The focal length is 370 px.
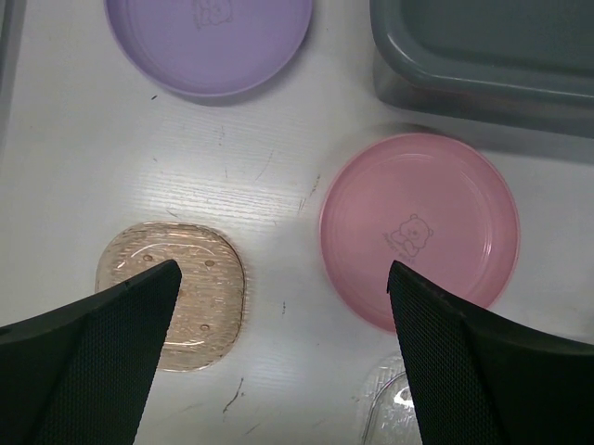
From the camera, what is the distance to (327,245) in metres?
0.367

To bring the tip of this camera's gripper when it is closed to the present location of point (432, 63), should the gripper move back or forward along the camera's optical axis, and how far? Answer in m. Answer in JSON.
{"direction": "forward", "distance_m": 0.080}

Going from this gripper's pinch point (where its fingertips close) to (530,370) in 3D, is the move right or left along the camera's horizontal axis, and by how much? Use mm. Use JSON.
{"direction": "right", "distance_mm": 44}

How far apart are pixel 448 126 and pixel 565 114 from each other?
100mm

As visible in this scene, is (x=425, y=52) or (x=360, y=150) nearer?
(x=425, y=52)

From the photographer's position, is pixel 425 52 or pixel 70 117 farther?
pixel 70 117

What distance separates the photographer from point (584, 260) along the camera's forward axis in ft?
1.252

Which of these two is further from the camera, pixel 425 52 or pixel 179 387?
pixel 179 387

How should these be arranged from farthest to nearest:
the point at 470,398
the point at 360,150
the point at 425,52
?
the point at 360,150
the point at 425,52
the point at 470,398

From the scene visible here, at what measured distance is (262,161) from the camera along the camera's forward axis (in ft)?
1.212

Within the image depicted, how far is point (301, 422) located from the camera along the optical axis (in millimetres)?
372

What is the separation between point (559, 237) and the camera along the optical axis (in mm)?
380

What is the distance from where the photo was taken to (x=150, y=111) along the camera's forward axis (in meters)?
0.366

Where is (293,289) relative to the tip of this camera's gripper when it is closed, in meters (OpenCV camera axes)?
(0.003, 0.048, 0.222)

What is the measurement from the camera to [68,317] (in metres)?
0.087

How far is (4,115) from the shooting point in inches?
14.25

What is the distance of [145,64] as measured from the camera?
35.3 centimetres

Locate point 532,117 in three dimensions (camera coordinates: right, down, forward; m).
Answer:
(0.216, -0.100, 0.332)

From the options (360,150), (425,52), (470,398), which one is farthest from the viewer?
(360,150)

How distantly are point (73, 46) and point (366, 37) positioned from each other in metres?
0.297

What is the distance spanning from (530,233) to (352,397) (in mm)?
253

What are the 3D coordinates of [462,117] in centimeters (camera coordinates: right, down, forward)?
(16.8, -11.1, 36.8)

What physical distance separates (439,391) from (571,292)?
1.257 ft

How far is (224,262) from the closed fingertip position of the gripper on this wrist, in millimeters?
227

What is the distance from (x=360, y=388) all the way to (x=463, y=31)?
1.229 ft

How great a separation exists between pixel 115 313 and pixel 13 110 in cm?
38.1

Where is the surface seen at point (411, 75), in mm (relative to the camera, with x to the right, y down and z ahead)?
(74, -97, 234)
